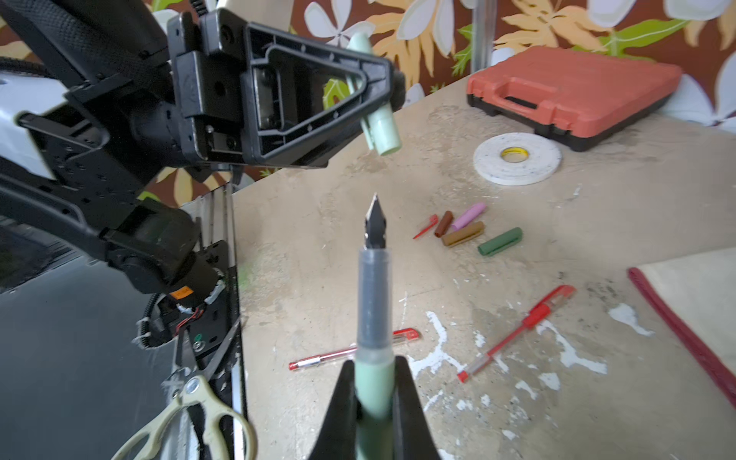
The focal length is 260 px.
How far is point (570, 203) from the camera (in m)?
0.341
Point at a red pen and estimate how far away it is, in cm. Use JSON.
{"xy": [563, 293], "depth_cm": 26.5}
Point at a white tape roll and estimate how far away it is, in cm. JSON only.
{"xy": [504, 173], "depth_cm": 39.3}
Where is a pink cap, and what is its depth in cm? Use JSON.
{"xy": [479, 206], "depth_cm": 36.2}
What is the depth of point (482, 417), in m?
0.223
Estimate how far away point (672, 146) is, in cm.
35.9
